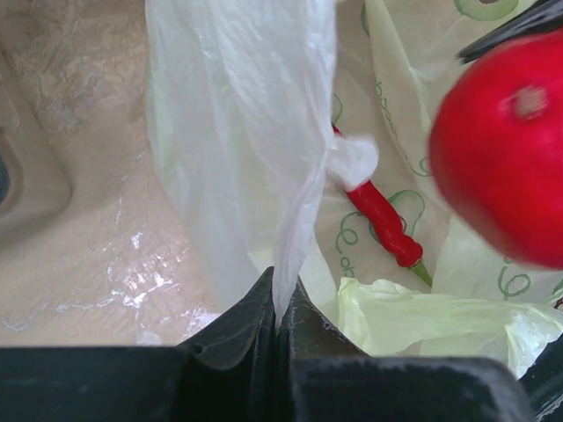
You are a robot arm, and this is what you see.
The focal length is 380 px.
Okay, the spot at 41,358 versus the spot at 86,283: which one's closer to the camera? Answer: The spot at 41,358
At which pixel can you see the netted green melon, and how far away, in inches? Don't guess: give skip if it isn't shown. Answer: skip
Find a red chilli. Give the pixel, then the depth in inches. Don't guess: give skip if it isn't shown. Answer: 377,211, 12.4 in
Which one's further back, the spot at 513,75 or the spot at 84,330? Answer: The spot at 84,330
